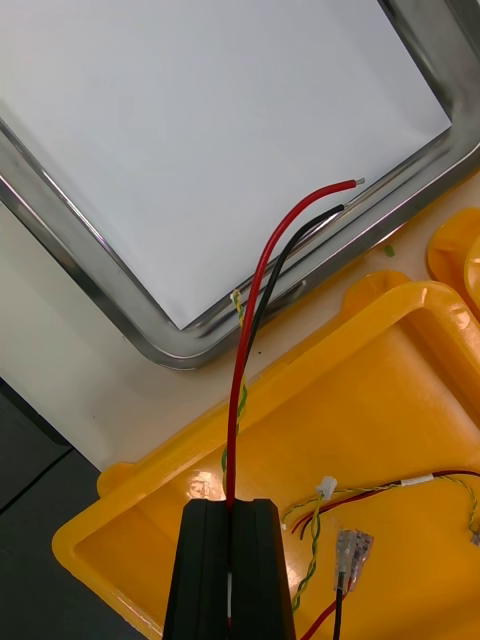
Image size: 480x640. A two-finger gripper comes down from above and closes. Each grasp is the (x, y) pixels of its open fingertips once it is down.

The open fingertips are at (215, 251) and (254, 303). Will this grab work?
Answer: No

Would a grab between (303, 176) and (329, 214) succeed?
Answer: Yes

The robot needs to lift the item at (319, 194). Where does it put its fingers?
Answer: [[287, 191], [312, 228]]

